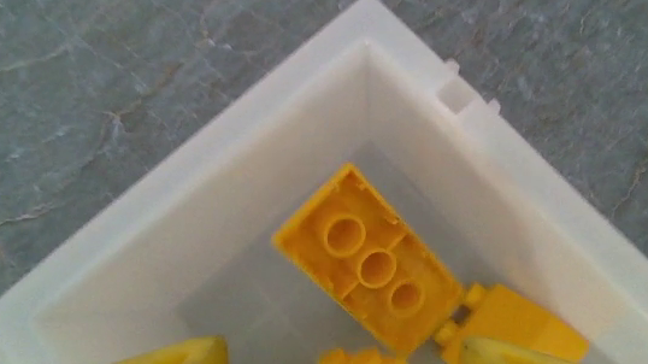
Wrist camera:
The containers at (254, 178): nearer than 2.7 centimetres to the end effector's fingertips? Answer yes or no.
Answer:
no
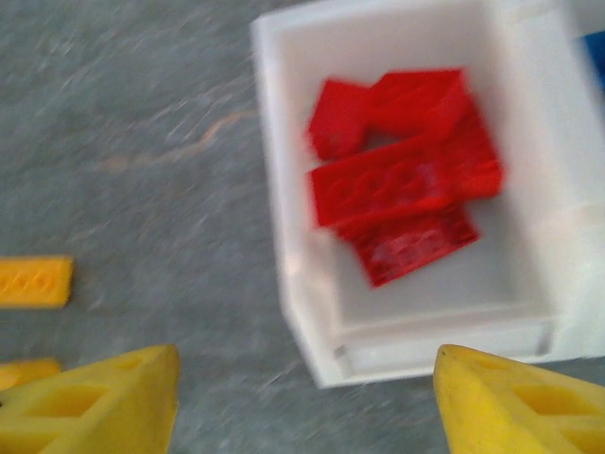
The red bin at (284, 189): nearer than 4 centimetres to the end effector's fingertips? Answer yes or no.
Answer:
no
